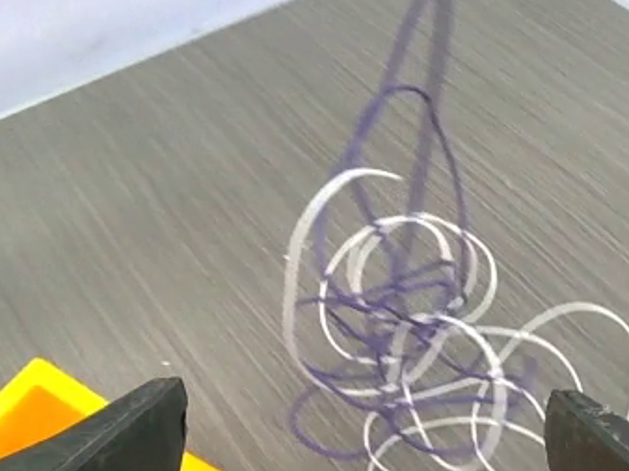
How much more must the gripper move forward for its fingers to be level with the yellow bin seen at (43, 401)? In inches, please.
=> approximately 3.8 inches
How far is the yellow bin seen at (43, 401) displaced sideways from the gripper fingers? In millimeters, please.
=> left 145 millimeters
